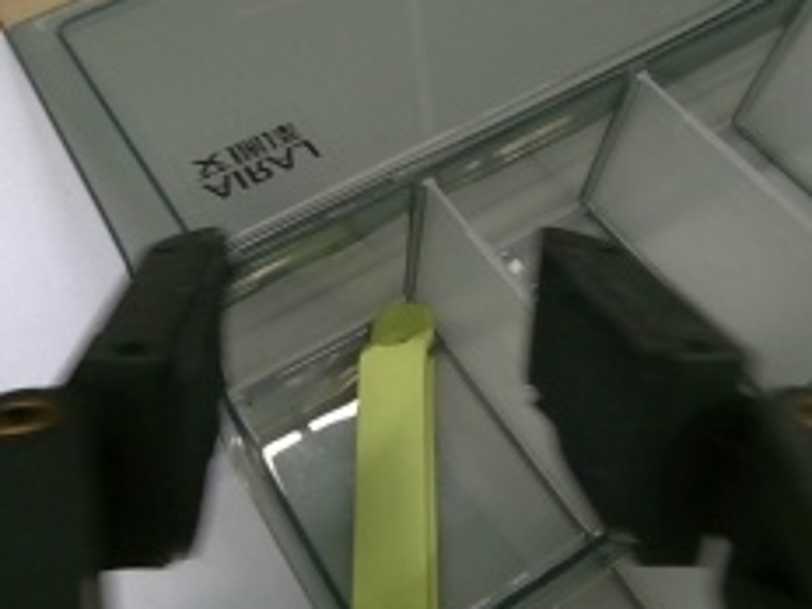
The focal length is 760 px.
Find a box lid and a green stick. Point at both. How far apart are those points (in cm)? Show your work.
Box lid: pixel (428, 29), depth ~ 20.2 cm
Green stick: pixel (393, 484), depth ~ 13.4 cm
Offset in the image plane ~ 10.5 cm
Depth offset = 20.2 - 13.4 = 6.8 cm
Straight-line distance = sqrt(offset in the image plane**2 + depth offset**2) = sqrt(10.5**2 + 6.8**2) = 12.5 cm
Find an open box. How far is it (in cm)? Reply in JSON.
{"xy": [712, 204], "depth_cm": 13.9}
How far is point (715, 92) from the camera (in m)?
0.18
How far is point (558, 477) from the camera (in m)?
0.14
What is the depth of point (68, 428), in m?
0.07
